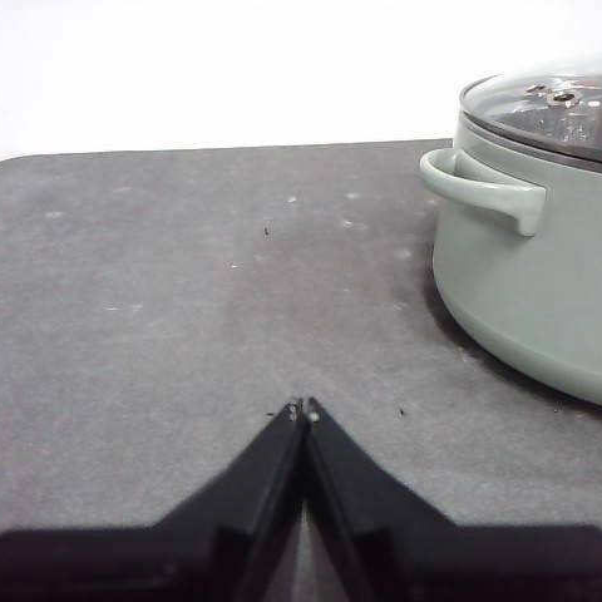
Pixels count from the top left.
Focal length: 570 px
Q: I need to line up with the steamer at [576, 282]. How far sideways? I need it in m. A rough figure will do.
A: 0.13 meters right
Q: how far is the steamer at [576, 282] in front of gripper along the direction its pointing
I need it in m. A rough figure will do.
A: 0.14 meters
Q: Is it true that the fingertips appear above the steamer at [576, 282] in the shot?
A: no
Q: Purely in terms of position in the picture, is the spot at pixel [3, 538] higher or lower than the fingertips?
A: lower
